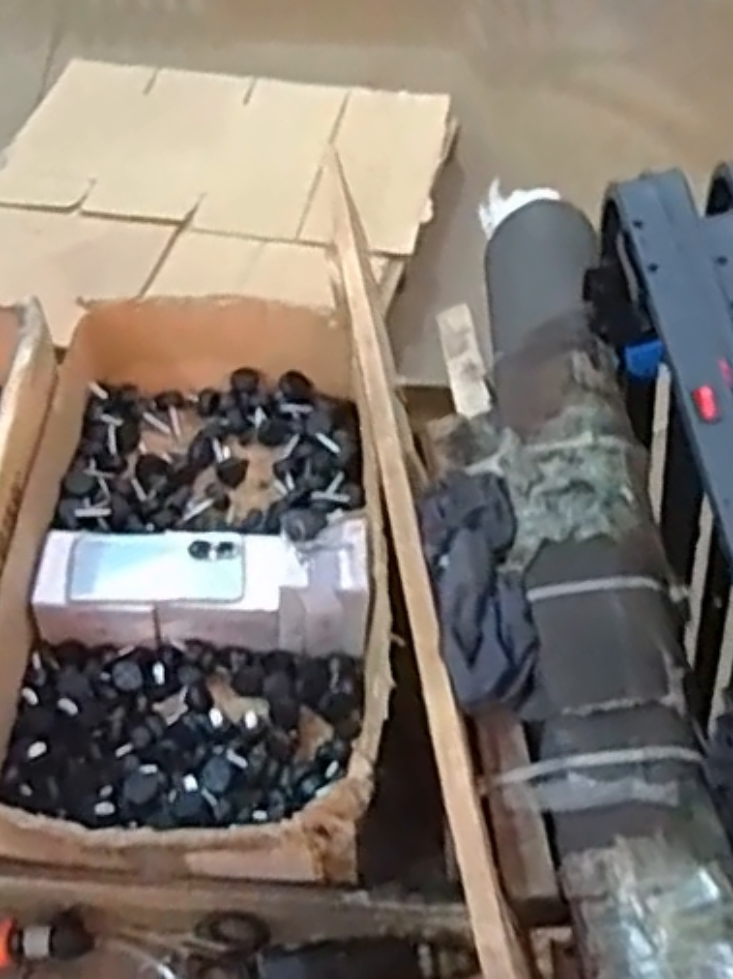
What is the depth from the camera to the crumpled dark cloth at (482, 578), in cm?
90.9
